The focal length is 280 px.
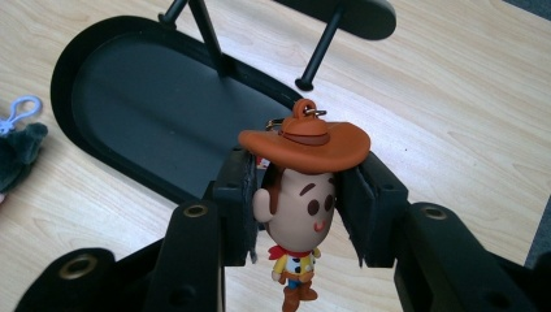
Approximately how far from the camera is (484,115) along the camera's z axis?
308mm

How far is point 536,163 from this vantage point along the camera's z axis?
30.1cm

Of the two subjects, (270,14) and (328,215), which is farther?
(270,14)

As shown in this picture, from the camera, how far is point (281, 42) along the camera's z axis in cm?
32.0

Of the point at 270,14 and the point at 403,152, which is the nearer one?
the point at 403,152

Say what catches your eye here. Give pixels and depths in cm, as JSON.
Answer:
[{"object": "cowboy keychain", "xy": [299, 195], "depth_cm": 8.8}]

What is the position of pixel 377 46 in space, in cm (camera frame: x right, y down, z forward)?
(11.6, -12.4, 31.9)

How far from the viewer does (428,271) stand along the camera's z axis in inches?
2.32

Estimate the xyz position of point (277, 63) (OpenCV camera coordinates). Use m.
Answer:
(0.003, -0.104, 0.317)

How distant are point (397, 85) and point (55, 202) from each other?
0.393 m

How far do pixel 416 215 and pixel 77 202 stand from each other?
33.9 centimetres

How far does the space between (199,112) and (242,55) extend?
0.266 ft

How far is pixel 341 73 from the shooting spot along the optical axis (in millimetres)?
315

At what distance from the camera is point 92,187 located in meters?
0.302

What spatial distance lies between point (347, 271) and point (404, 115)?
177mm

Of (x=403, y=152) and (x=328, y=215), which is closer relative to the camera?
(x=328, y=215)

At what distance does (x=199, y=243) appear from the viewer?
0.060 meters

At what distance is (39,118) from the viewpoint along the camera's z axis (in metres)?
0.313
